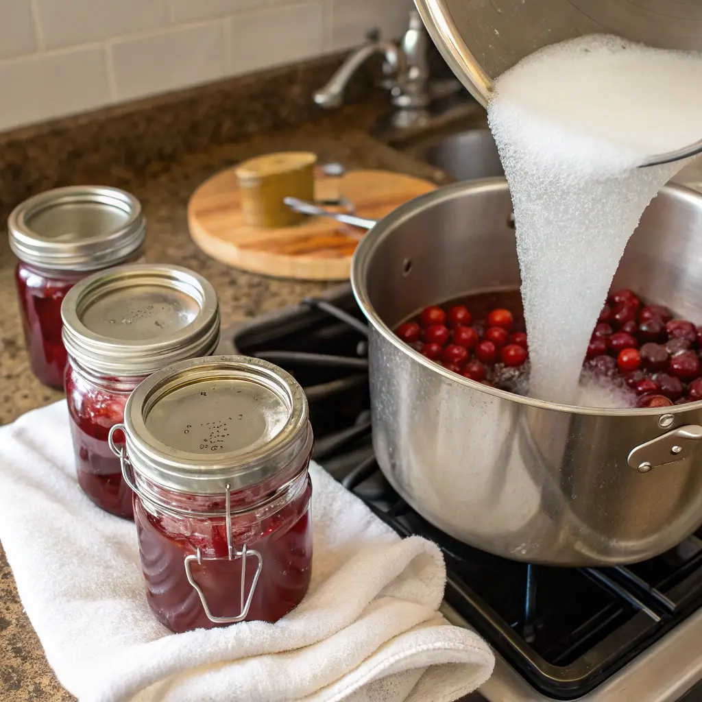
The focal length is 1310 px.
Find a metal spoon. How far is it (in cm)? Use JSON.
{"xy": [328, 213], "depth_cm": 98.9}
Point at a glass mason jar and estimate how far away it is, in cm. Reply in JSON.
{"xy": [221, 491], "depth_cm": 61.4}
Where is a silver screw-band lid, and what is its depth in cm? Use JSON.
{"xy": [216, 425], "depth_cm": 64.7}
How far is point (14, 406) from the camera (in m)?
0.833
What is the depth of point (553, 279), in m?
0.785
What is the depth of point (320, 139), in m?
1.183
